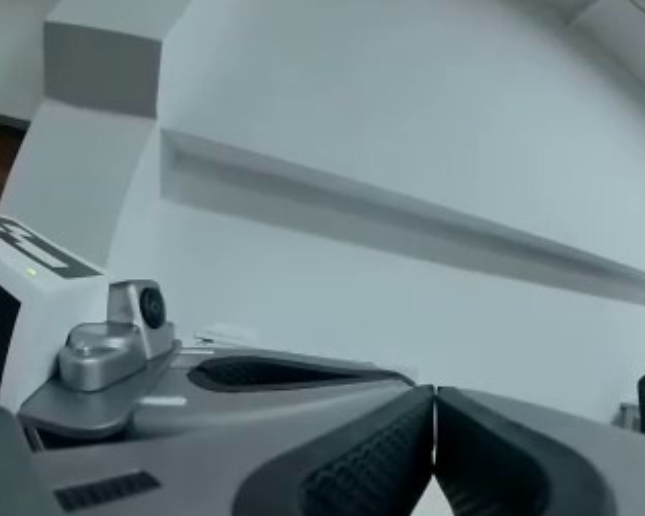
depth to the point at column 510, row 216 = 0.938 m.
the point at column 615, row 375 distance from lens = 1.082 m.
depth of the point at column 448, row 15 = 1.048 m.
depth to the point at column 600, row 288 = 1.137 m.
range the point at column 615, row 375 to the point at column 333, row 183 = 1.679 m.
the point at column 448, row 15 to the point at column 436, row 327 straight line = 1.310 m.
the point at column 333, row 183 range from camera = 0.954 m.
the point at column 356, row 329 distance to camera = 0.988 m.
